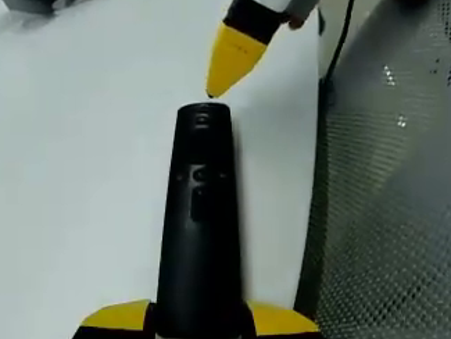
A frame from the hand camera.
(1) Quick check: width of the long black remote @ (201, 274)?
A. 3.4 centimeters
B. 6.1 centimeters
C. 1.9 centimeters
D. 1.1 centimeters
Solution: A
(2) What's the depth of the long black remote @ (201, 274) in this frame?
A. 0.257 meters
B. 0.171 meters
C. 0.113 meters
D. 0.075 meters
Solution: C
